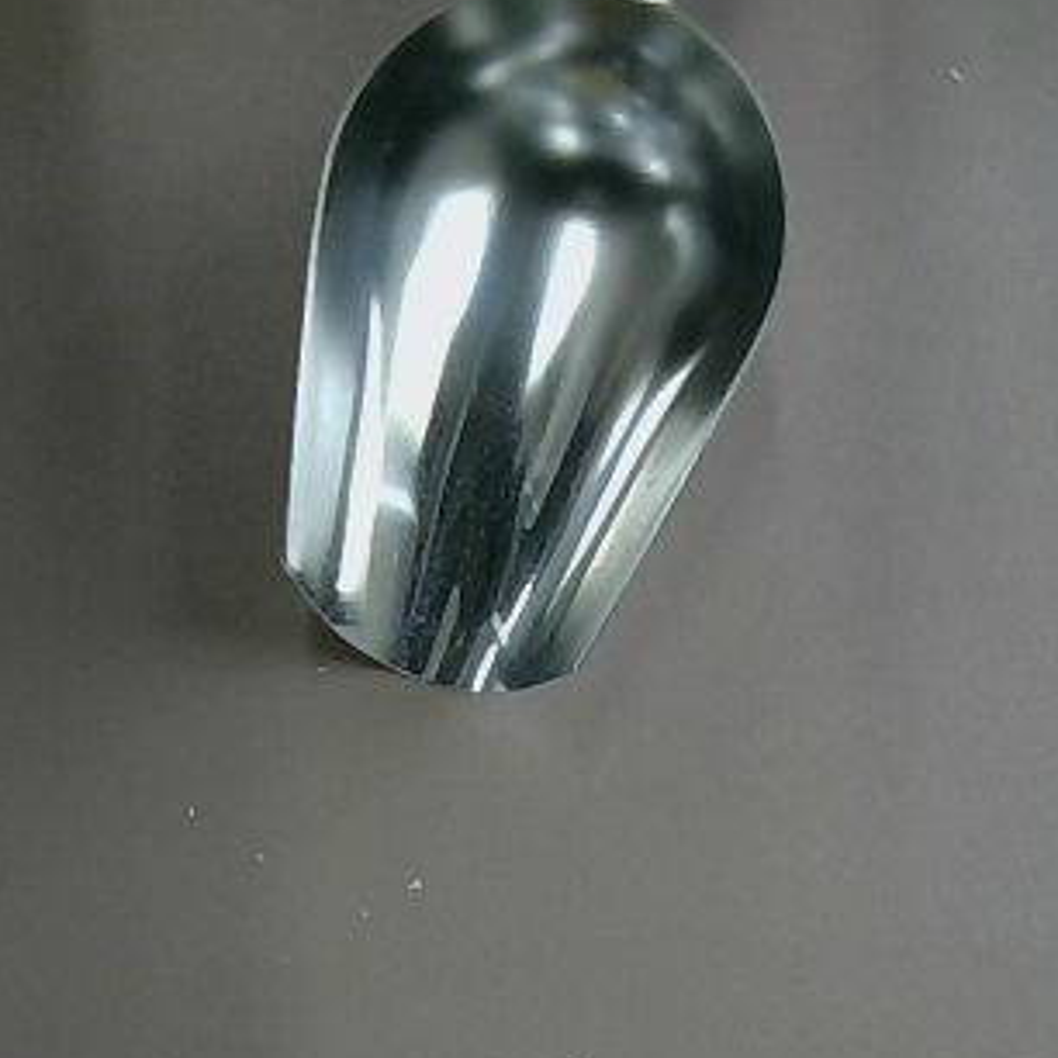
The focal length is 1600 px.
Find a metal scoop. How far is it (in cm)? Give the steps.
Position in the image: (548, 240)
Endpoints: (309, 284), (751, 339)
Span in the image = √((751 - 309)² + (339 - 284)²) = 445 px
Real span ≈ 9.2 cm
Depth = focal length · real span / span in the image = 1600 · 9.2 / 445 = 33.1 cm
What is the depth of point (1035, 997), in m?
0.372
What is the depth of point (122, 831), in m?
0.359
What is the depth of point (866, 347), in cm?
37.1
